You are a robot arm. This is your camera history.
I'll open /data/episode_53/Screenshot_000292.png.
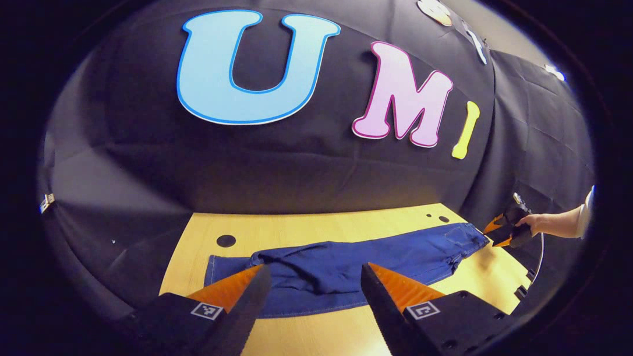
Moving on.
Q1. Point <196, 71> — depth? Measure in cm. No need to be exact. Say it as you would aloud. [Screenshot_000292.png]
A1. twenty-four centimetres

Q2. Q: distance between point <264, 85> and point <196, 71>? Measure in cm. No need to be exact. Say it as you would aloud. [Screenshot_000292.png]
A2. fifteen centimetres

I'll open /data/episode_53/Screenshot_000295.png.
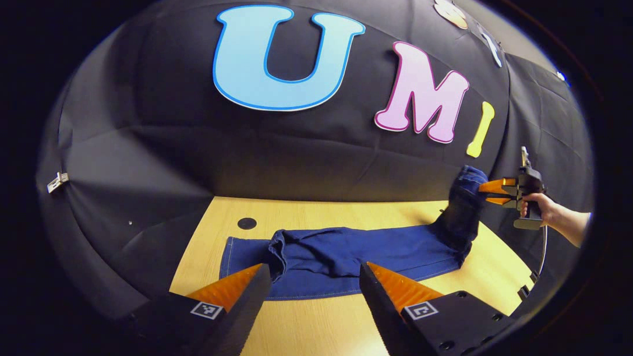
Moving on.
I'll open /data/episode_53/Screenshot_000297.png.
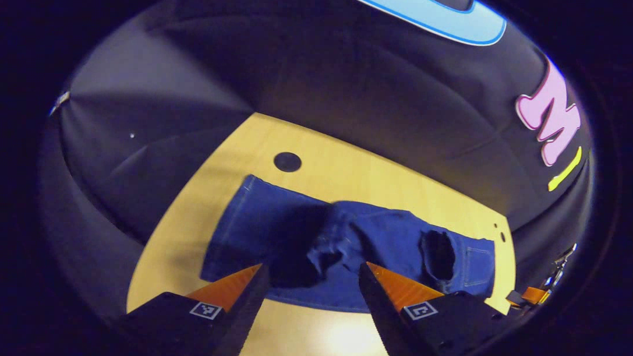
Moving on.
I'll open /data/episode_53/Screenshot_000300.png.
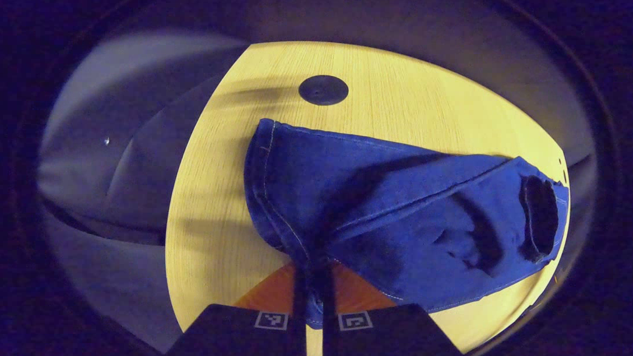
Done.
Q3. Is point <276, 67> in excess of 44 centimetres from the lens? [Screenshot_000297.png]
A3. no

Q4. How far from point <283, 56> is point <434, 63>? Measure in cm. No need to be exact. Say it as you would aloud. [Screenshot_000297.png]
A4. twenty-four centimetres

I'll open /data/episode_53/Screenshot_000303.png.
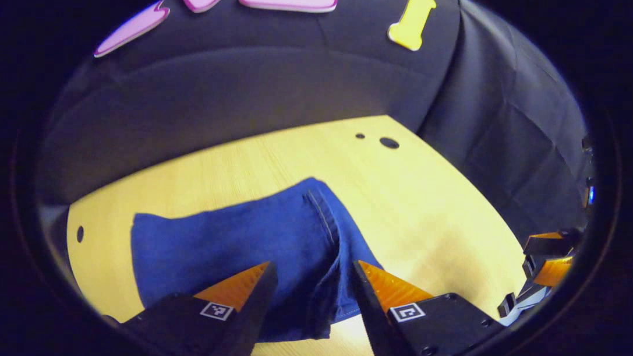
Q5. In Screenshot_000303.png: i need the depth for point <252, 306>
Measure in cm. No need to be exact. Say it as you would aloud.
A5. seven centimetres

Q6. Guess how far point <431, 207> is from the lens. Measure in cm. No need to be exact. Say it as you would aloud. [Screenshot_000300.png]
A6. fourteen centimetres

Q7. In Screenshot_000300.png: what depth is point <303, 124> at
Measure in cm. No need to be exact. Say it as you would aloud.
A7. eighteen centimetres

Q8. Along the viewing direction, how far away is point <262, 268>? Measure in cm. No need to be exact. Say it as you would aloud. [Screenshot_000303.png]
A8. twelve centimetres

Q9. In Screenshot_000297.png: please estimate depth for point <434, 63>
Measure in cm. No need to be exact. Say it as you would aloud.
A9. eighteen centimetres

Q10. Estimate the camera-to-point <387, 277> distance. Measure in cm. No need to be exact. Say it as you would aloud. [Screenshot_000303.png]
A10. ten centimetres

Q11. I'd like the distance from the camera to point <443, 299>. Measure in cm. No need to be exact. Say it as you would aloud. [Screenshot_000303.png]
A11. six centimetres

